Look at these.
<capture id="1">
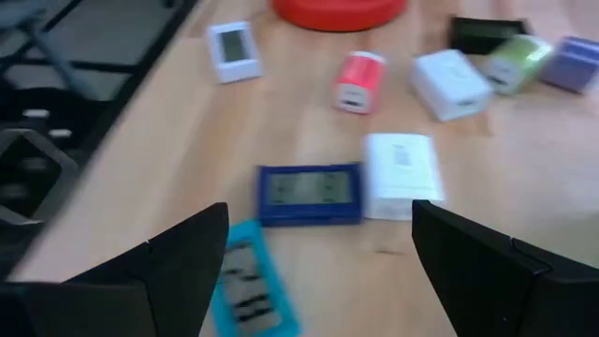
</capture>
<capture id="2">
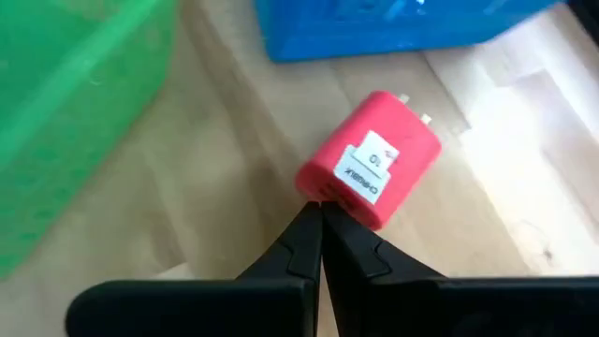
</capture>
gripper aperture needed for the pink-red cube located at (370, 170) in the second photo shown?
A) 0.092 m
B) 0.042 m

B

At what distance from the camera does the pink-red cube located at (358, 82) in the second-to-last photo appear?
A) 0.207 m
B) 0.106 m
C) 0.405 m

A

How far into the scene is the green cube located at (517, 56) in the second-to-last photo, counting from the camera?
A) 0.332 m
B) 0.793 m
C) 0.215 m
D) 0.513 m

C

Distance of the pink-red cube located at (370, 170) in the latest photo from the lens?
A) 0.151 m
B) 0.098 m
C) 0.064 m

B

